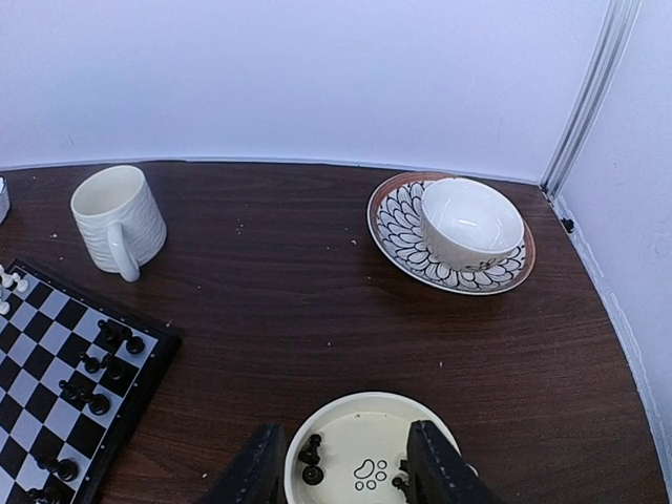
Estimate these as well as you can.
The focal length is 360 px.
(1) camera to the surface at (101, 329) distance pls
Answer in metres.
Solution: 0.279 m
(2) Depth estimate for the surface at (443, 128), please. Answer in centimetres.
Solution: 51.7 cm
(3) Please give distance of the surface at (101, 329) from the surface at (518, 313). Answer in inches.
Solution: 17.0 in
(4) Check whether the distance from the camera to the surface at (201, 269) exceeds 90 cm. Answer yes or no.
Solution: no
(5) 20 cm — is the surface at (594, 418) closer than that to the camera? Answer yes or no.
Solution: no
